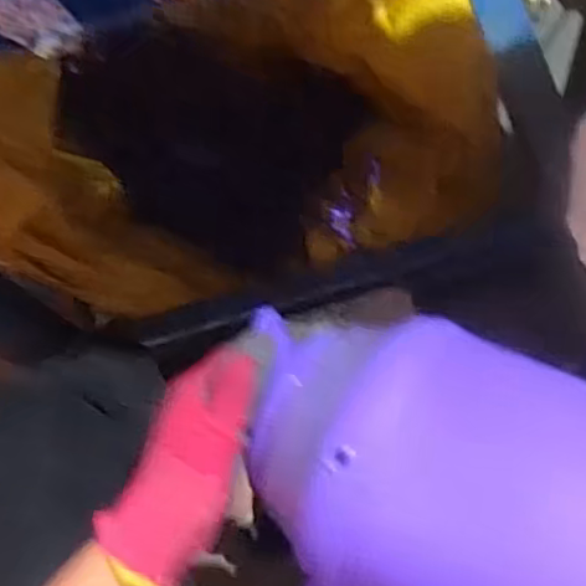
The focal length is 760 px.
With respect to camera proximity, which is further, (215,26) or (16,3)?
(215,26)

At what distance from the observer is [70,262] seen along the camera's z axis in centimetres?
72.7

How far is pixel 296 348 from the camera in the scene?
15.68 inches

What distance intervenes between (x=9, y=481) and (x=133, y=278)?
33.7 cm

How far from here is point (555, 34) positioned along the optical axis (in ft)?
3.566

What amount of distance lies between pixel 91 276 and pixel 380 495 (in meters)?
0.474

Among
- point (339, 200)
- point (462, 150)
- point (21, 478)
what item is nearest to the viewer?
point (21, 478)

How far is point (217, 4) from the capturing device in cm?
88.6

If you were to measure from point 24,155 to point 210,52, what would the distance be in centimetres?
26.8

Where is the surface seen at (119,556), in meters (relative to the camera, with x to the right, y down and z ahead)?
(-0.083, 0.129, 0.374)

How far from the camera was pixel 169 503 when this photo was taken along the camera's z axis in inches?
15.15

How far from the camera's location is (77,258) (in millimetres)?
729

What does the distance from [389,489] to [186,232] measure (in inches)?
27.53

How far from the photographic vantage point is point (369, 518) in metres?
0.325

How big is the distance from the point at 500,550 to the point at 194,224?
0.730 m

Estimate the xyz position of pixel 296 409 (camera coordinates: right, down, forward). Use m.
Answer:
(0.003, 0.060, 0.385)

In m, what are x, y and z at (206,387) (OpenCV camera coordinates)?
(-0.042, 0.050, 0.397)

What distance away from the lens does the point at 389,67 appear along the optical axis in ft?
2.731

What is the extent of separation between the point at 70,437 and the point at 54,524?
0.052m

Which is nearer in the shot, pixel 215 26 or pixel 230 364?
pixel 230 364

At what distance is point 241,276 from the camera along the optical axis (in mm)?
1018

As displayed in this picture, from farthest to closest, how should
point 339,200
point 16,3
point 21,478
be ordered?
1. point 339,200
2. point 21,478
3. point 16,3
